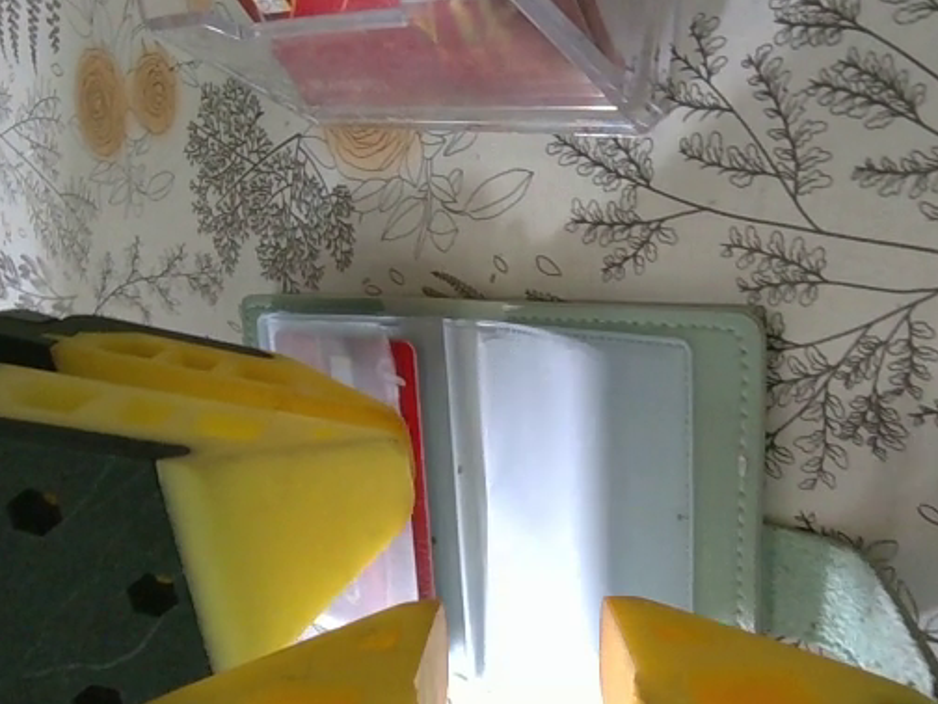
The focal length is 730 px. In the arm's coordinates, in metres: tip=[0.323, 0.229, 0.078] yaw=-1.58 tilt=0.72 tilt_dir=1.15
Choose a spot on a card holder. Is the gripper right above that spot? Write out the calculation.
Card holder: pixel (603, 451)
Where the gripper would land: (711, 502)
Error right in the picture ≈ -0.023 m
Error up in the picture ≈ 0.006 m
Picture right, in the arm's axes = (cos(yaw), sin(yaw)) = (cos(-1.58), sin(-1.58)) = (-0.009, -1.000)
Picture up, in the arm's axes = (-sin(yaw), cos(yaw)) = (1.000, -0.009)
Move = error right * picture right + error up * picture up = -0.023 * (-0.009, -1.000) + 0.006 * (1.000, -0.009) = (0.006, 0.023) m
Goal = tip + move = (0.323, 0.229) + (0.006, 0.023) = (0.329, 0.252) m
Length of the move = sqrt(0.006^2 + 0.023^2) = 0.024 m
Lined up (within 0.02 m)? 0.024 >= 0.02, so no
